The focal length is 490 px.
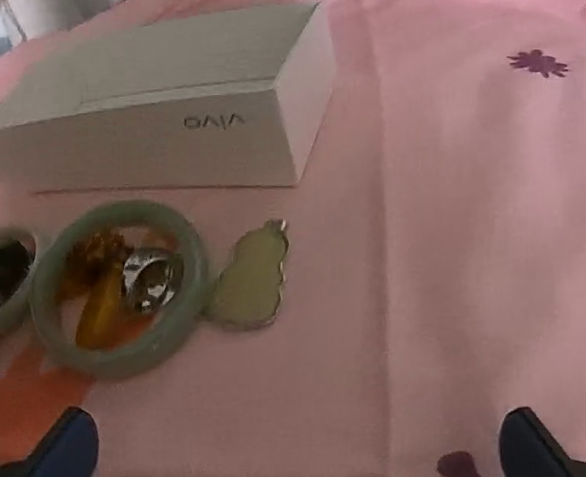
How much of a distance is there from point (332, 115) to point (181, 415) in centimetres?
15.6

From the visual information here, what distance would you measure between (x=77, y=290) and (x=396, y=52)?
21.3 cm

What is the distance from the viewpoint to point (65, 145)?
21.5 centimetres

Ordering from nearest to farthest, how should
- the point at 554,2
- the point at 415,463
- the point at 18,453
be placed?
the point at 415,463
the point at 18,453
the point at 554,2

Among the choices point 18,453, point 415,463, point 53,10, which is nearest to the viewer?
point 415,463

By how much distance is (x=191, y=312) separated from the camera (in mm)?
160

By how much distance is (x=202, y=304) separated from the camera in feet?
0.543

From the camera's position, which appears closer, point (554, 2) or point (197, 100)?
point (197, 100)

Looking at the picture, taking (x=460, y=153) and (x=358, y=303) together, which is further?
(x=460, y=153)

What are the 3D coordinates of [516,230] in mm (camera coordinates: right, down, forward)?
(80, -4, 163)

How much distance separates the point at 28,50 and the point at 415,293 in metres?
0.368

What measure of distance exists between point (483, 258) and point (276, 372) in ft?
0.261

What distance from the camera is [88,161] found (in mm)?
219

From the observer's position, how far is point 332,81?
0.821ft

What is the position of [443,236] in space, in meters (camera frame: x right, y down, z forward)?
(0.054, -0.001, 0.168)

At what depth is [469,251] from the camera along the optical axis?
6.34 inches

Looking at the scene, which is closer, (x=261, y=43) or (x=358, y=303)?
(x=358, y=303)

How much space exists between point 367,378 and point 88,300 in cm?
10.6

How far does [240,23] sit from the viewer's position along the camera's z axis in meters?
0.236

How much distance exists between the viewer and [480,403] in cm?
12.5

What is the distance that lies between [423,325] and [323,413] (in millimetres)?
42

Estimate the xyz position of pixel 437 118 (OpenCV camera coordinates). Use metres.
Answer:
(0.067, -0.057, 0.215)

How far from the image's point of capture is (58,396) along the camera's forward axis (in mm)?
155
